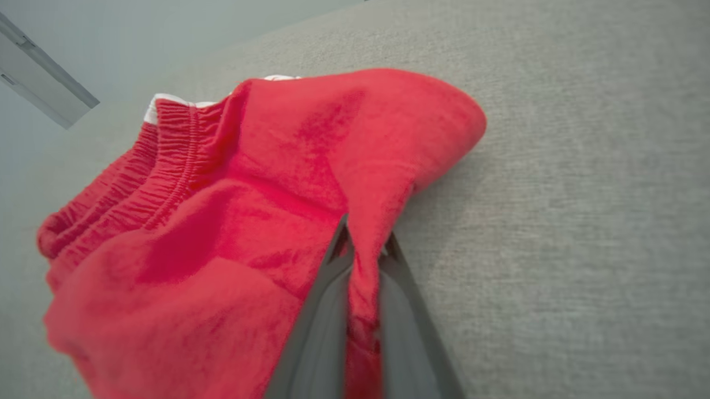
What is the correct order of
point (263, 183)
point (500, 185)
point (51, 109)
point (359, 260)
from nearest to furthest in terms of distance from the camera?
point (359, 260)
point (500, 185)
point (263, 183)
point (51, 109)

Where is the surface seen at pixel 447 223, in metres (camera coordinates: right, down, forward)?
(0.036, 0.009, 0.110)

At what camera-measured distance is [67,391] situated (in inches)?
5.45

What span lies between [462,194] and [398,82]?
0.050 metres

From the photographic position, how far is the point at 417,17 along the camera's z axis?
0.211 meters

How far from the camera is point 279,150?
0.403 ft

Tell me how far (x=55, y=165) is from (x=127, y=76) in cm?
69.1

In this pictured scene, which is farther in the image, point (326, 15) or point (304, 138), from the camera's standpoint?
point (326, 15)

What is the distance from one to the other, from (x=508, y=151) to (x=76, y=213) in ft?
0.648

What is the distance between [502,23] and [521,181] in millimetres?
119

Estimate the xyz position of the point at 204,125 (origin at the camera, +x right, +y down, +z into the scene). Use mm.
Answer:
(-74, -37, 141)

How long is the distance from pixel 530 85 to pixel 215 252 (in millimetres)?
163

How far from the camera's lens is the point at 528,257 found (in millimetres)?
94

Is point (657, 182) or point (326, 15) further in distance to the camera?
point (326, 15)

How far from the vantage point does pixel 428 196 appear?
4.66 inches

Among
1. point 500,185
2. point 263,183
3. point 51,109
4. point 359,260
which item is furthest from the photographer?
point 51,109

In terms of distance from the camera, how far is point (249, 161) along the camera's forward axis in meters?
0.135

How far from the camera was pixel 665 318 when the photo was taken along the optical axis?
0.074m

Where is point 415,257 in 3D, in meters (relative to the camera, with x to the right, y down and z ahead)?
(0.023, 0.022, 0.107)

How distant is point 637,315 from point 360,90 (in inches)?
4.21

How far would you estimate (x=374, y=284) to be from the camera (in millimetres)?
72

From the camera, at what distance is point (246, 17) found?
2.123ft

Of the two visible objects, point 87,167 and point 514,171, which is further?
point 87,167
